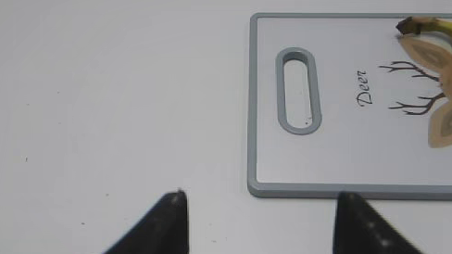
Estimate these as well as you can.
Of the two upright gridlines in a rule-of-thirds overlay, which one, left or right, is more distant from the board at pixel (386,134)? Left
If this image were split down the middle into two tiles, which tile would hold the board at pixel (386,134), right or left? Right
